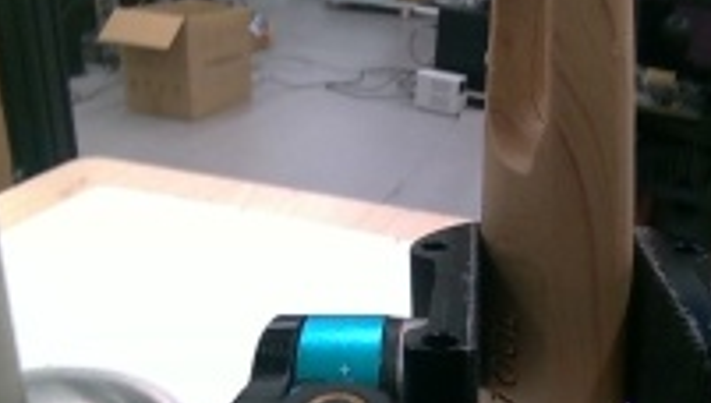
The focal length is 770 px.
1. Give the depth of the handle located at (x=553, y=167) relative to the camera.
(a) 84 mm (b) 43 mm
(a)
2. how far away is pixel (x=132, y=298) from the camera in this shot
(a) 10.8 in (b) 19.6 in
(b)
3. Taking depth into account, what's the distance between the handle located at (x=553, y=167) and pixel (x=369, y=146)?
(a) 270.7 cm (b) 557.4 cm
(a)
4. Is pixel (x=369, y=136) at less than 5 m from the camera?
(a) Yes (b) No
(a)
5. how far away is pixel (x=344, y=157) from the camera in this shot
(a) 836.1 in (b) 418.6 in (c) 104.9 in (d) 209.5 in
(c)
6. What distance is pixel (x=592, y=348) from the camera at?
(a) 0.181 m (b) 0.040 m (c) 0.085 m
(c)
